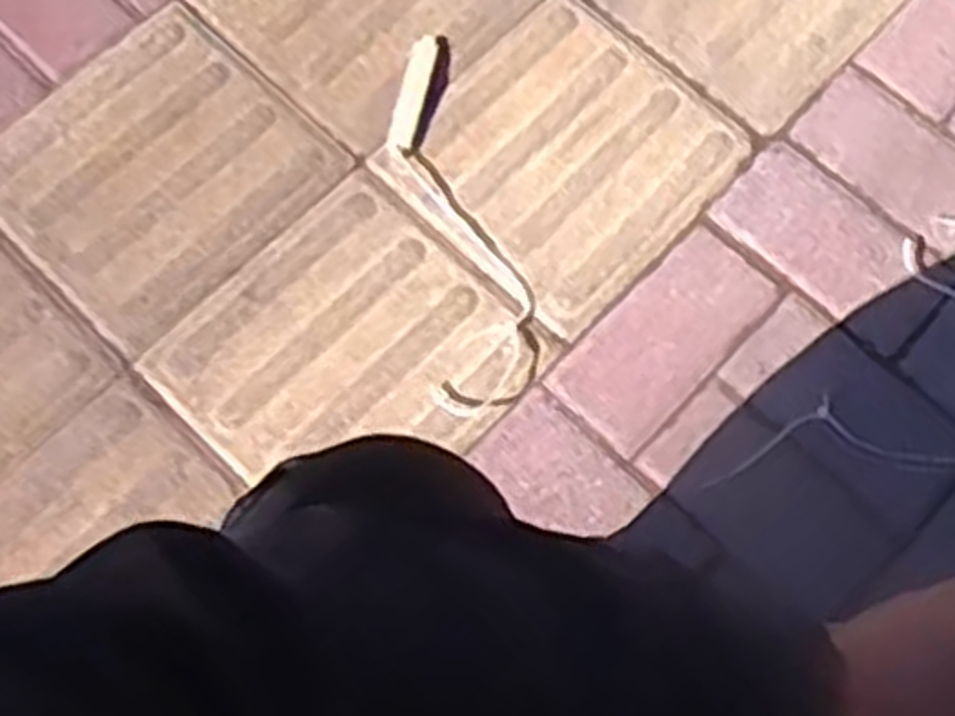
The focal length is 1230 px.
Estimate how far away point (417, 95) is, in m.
1.08
